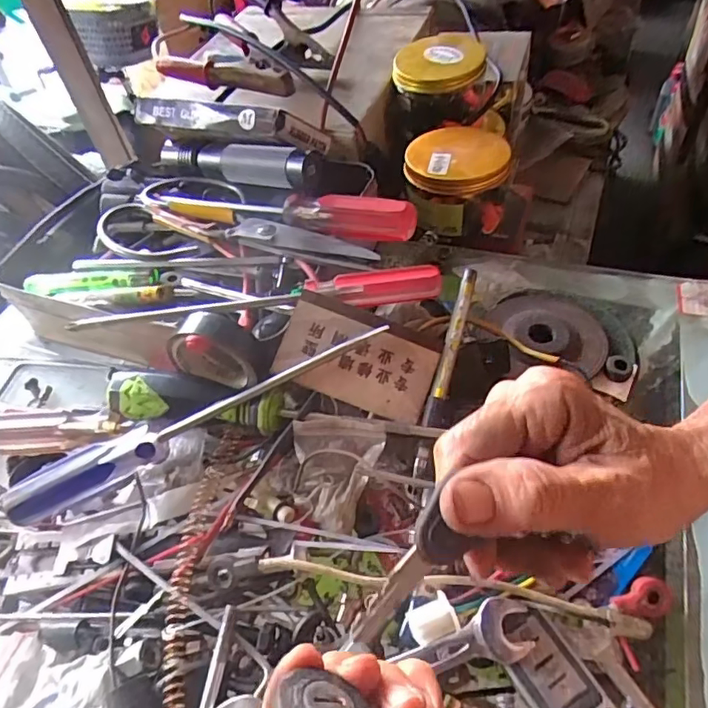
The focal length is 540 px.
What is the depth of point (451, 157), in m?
0.43
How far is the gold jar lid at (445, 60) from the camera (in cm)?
49.3
